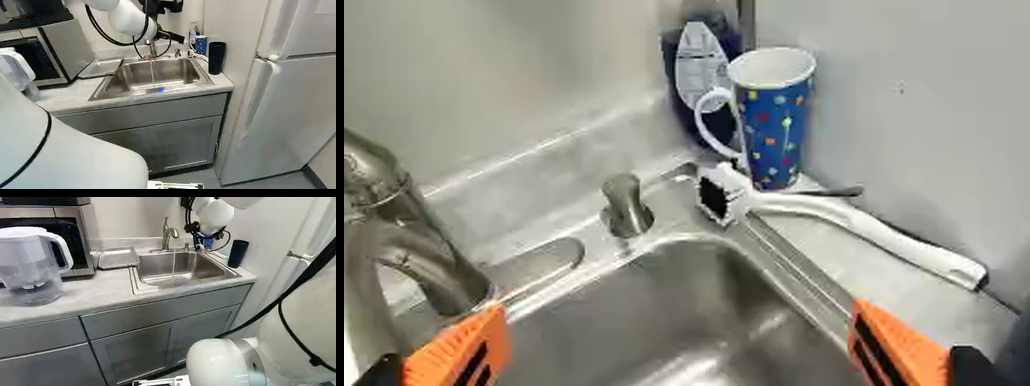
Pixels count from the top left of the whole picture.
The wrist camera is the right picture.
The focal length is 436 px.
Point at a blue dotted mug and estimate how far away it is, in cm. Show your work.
Position in the image: (777, 124)
Endpoints: (744, 162), (761, 48)
Apparent size = sqrt((761 - 744)^2 + (162 - 48)^2) = 115 px
True size: about 12.4 cm
Depth = focal length * true size / apparent size = 436 * 12.4 / 115 = 47.0 cm
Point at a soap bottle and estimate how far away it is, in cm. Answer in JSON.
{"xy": [699, 60], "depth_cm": 47.8}
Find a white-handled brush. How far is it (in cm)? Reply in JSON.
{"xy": [875, 239], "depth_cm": 43.0}
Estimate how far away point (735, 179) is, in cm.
46.8
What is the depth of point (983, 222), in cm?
36.2
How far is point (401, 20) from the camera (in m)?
0.387
